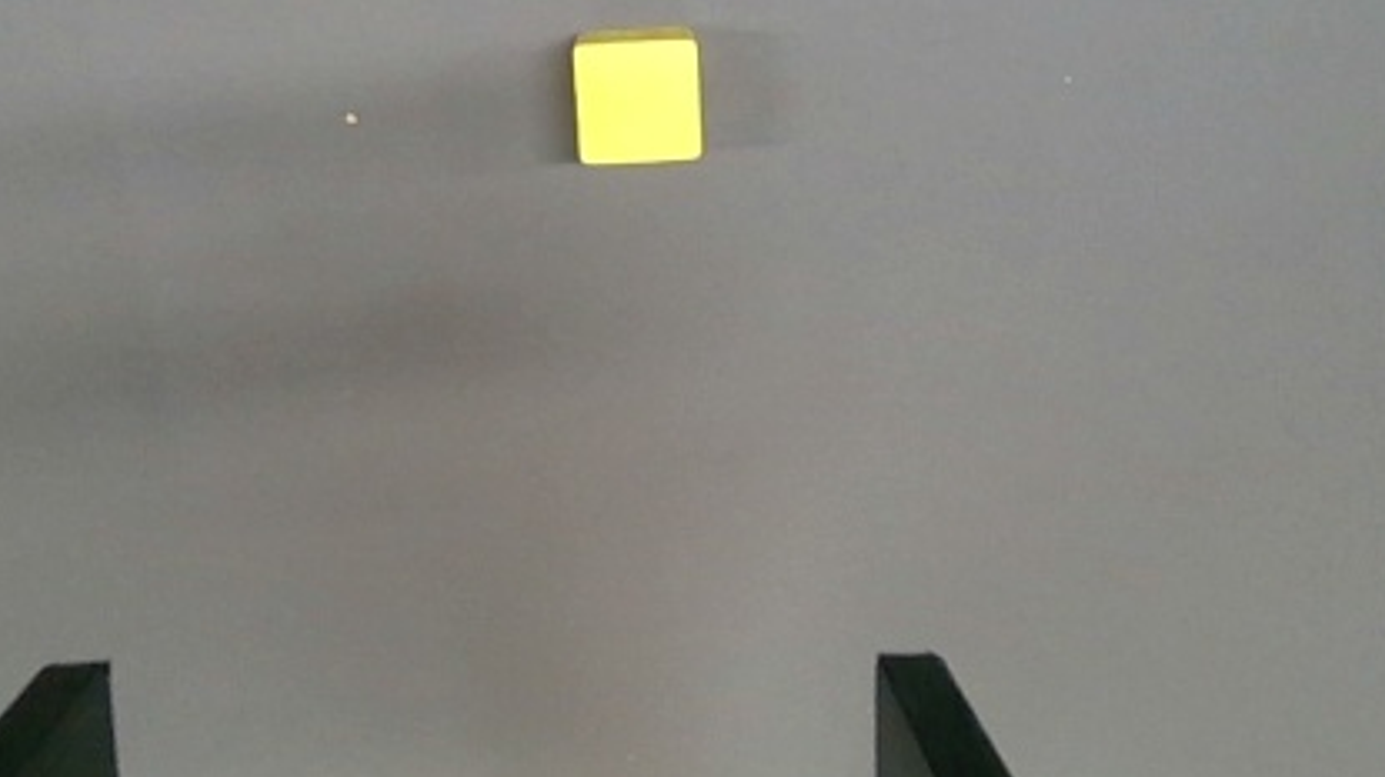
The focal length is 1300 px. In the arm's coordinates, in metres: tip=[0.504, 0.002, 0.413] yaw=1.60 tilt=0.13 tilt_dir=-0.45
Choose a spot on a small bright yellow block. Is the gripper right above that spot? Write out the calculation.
Small bright yellow block: at (635, 75)
Going straight down, the gripper lands at: (603, 145)
Offset right in the picture ≈ 0.013 m
Offset up in the picture ≈ 0.029 m
Picture right, in the arm's axes = (cos(yaw), sin(yaw)) = (cos(1.60), sin(1.60)) = (-0.029, 1.000)
Picture up, in the arm's axes = (-sin(yaw), cos(yaw)) = (-1.000, -0.029)
Move = offset right × picture right + offset up × picture up = 0.013 × (-0.029, 1.000) + 0.029 × (-1.000, -0.029) = (-0.029, 0.012) m
Goal = tip + move = (0.504, 0.002) + (-0.029, 0.012) = (0.475, 0.014) m
Length of the move = √((-0.029)² + 0.012²) = 0.031 m
Lined up (within 0.02 m)? 0.031 ≥ 0.02, so no
